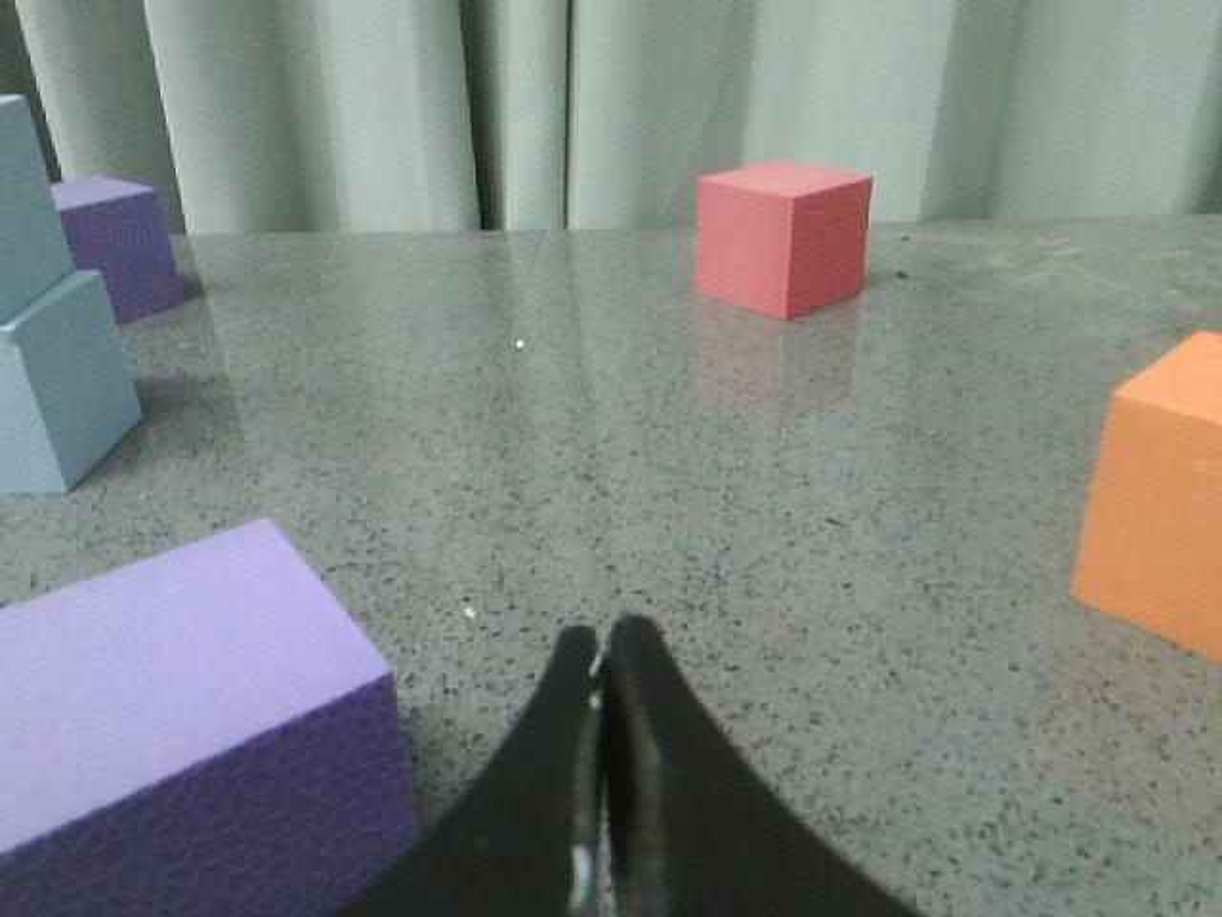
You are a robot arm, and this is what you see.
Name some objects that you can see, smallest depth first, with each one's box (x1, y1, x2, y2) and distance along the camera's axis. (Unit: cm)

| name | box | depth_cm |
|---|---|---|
| purple block | [0, 520, 420, 917] | 14.3 |
| orange block | [1073, 332, 1222, 661] | 24.0 |
| light blue block | [0, 271, 141, 493] | 32.9 |
| red block | [697, 162, 873, 319] | 44.8 |
| purple block | [52, 176, 185, 323] | 46.6 |

